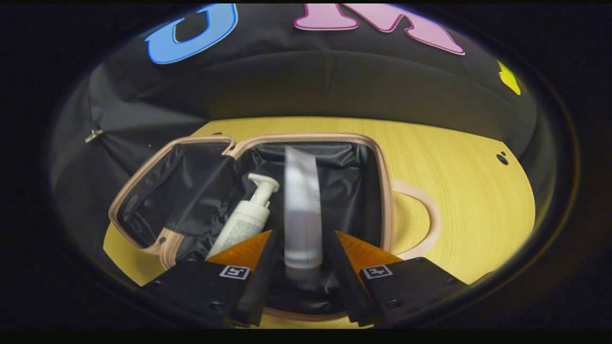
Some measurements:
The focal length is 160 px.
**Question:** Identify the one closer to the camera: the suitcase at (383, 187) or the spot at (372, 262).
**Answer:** spot at (372, 262)

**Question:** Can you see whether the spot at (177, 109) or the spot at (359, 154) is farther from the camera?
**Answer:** spot at (177, 109)

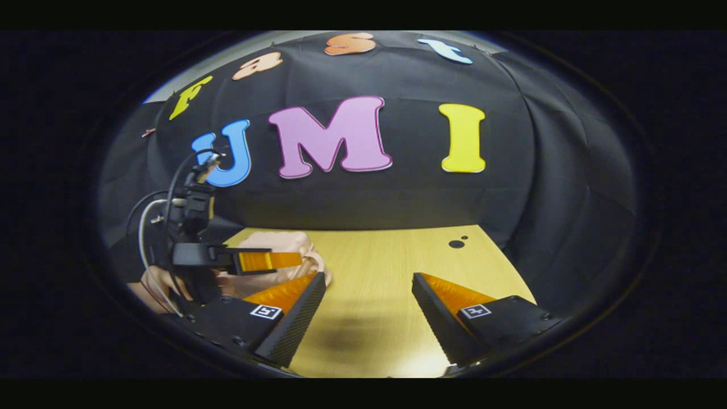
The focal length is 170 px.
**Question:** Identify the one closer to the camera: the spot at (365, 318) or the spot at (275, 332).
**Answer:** spot at (275, 332)

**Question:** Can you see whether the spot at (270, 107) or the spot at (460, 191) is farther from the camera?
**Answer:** spot at (460, 191)

